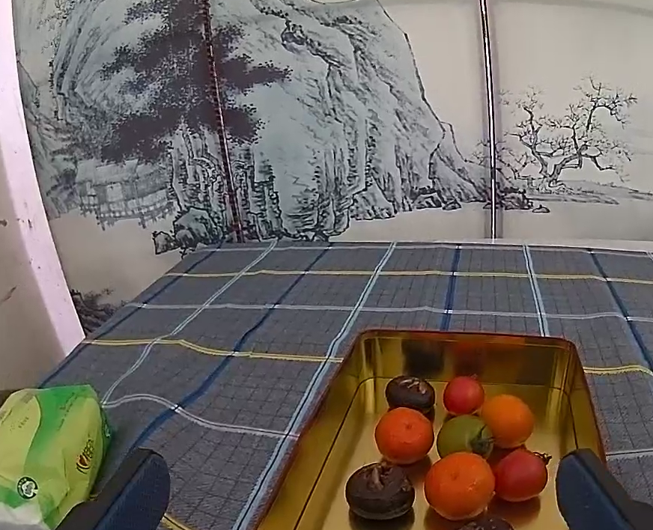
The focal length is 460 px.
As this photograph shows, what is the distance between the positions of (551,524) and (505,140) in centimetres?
70.6

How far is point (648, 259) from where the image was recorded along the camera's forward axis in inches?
22.55

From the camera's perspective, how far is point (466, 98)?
765mm

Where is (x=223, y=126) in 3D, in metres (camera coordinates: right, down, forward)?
(-0.196, -0.266, 0.836)

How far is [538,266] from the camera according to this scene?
23.05 inches

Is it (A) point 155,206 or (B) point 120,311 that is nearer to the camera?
(B) point 120,311

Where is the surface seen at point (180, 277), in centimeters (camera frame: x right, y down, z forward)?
(-23.1, 1.6, 70.7)

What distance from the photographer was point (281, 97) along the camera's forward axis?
2.639ft

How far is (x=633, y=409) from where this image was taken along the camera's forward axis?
29.3 cm

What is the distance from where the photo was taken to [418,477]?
274mm

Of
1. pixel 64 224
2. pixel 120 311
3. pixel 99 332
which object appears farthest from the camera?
pixel 64 224

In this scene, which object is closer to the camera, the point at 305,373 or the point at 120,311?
the point at 305,373

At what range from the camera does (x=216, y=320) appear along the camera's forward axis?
1.774 feet

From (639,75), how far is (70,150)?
115.3cm

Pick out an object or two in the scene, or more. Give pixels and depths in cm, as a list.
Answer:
- tin (291, 507): 24.1 cm

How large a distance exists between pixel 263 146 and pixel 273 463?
653 millimetres

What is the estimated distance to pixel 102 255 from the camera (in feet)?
3.21

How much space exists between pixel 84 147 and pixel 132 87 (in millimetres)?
177
